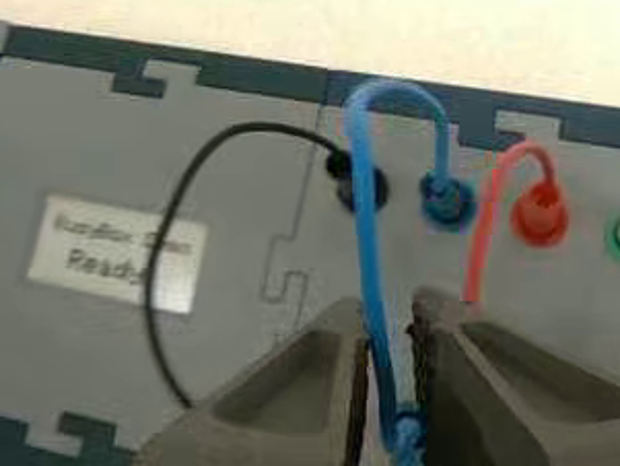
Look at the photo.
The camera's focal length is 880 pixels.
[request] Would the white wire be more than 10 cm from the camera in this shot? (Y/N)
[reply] I can't find the white wire in this picture.
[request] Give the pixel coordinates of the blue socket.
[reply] column 443, row 203
